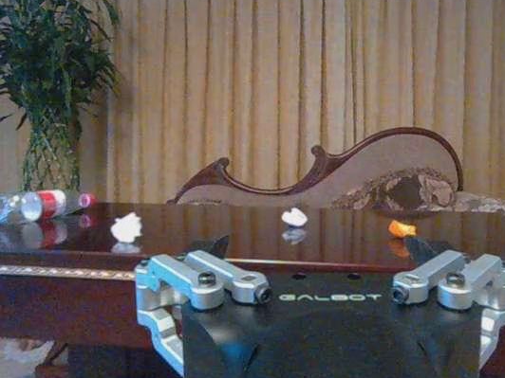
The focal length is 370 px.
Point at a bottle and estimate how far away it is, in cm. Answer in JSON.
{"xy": [30, 206], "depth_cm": 77.3}
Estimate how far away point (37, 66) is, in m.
2.039
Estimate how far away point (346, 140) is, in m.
2.621
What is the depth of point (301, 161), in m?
2.677
